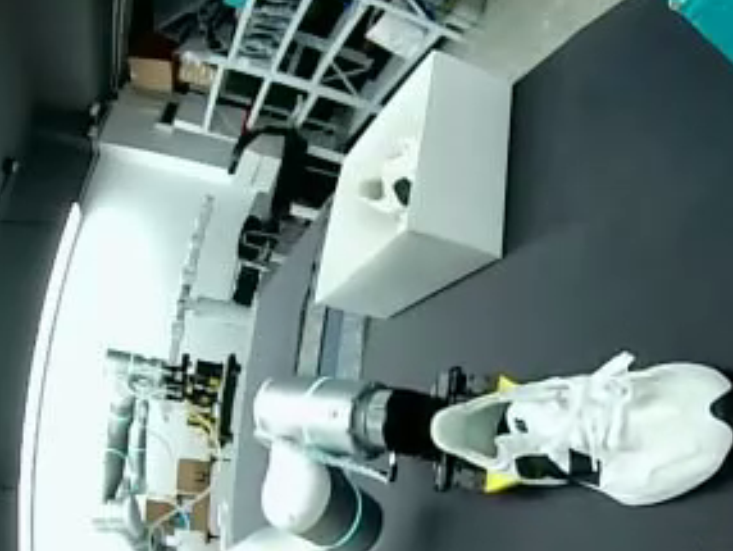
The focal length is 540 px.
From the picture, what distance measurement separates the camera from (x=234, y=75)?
15.439ft

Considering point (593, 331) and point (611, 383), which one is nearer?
point (611, 383)

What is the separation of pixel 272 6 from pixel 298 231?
67.45 inches

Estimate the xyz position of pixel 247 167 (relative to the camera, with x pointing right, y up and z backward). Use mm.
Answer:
(-905, 808, -3906)

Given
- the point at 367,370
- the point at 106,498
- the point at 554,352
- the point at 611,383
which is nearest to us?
the point at 611,383

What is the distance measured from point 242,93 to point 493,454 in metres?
5.048

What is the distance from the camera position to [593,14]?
2020 millimetres

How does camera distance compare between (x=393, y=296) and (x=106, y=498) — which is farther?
(x=106, y=498)

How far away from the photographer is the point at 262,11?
135.84 inches

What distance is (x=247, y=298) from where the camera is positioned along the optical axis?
4.179 meters

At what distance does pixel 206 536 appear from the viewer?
4.181m

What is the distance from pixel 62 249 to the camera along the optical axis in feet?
14.506

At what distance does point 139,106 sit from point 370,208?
4855 millimetres

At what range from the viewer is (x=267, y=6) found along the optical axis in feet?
11.164

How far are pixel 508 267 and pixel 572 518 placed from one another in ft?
1.080

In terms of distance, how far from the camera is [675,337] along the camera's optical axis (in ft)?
1.296

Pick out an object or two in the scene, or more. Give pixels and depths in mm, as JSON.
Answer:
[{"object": "sneaker", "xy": [608, 434], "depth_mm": 343}]

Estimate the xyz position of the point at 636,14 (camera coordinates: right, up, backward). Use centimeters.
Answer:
(30.5, 34.4, -55.6)
